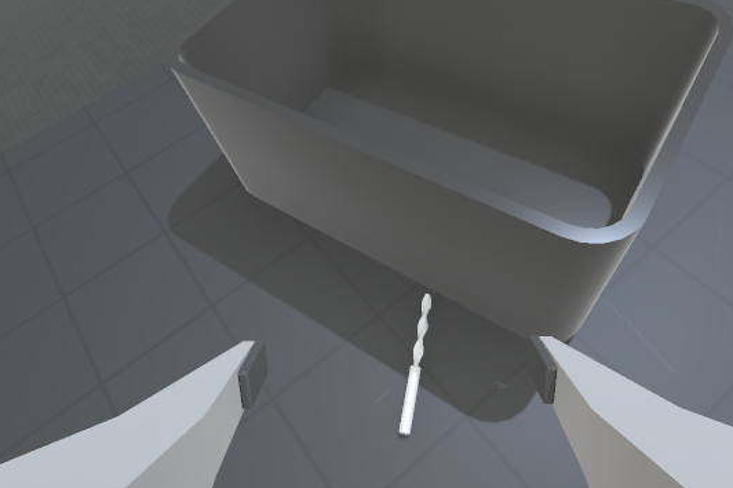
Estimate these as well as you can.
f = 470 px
The gap between the jaw tips and the drill bit located at (415, 370) is about 8 centimeters.
The gap between the jaw tips and the bin located at (460, 102) is about 19 centimeters.
The gap between the jaw tips and the point at (280, 208) is about 15 centimeters.
The gap between the jaw tips and the point at (440, 36) is about 19 centimeters.
The gap between the jaw tips and the point at (155, 250) is about 18 centimeters.
